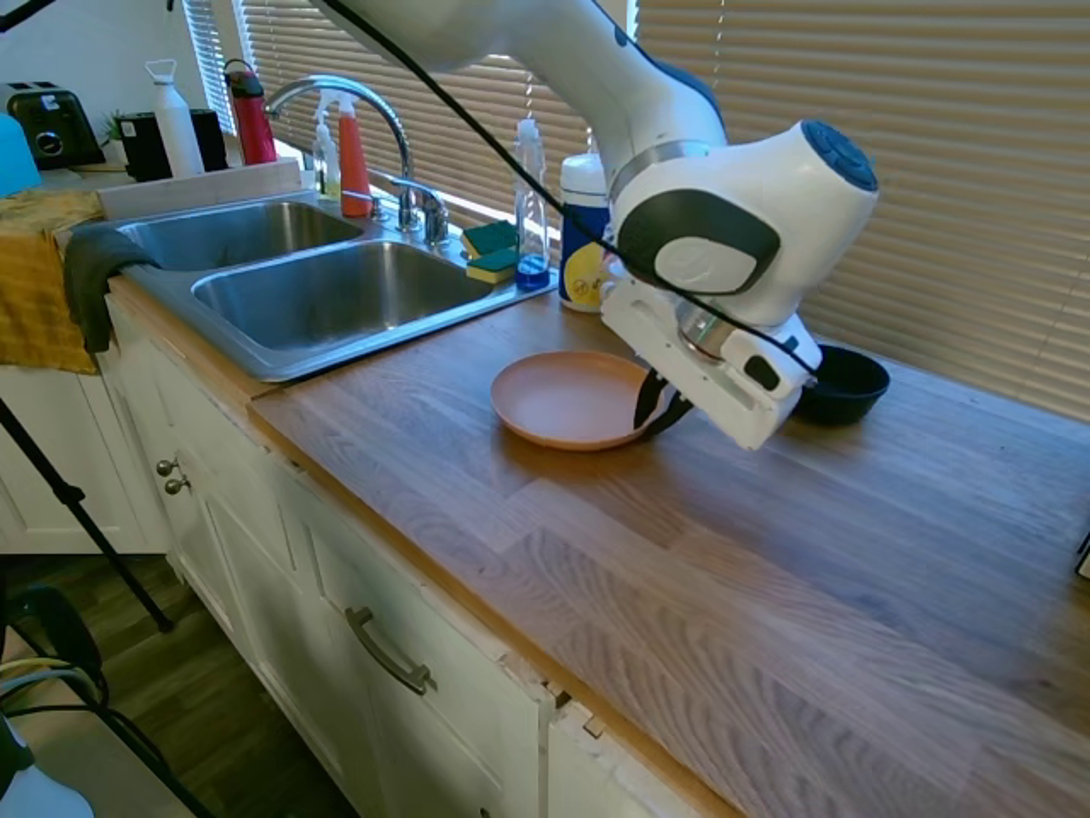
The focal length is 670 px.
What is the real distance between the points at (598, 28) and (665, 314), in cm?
23.5
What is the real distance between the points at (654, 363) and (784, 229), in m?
0.202
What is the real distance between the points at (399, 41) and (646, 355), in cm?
36.5
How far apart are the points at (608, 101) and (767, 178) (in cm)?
13.6
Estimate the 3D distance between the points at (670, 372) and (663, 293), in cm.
7.5
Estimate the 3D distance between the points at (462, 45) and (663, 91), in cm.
19.9
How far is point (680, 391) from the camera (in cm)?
63.2
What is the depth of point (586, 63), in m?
0.462
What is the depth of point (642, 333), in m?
0.622
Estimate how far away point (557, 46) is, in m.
0.448
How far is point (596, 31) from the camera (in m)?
0.446
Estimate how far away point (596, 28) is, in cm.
44.5
